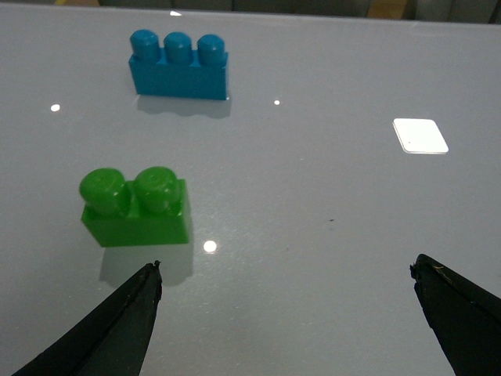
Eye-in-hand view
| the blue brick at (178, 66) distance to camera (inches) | 12.0 |
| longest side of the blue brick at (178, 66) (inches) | 3.7 |
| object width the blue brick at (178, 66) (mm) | 64 |
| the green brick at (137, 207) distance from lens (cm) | 19.8 |
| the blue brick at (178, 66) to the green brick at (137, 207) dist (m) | 0.171 |
